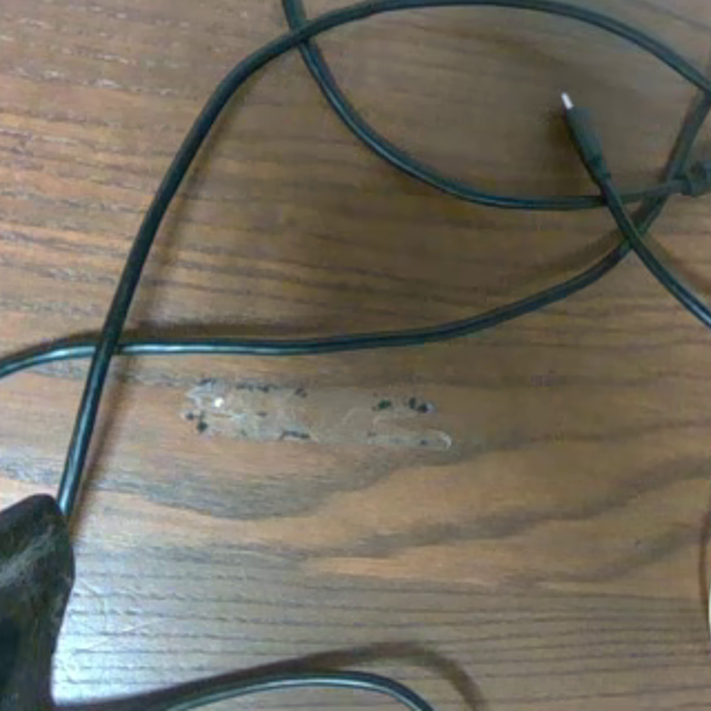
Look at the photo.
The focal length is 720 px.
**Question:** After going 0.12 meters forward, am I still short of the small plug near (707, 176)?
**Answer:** yep

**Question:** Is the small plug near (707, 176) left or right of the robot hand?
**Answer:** right

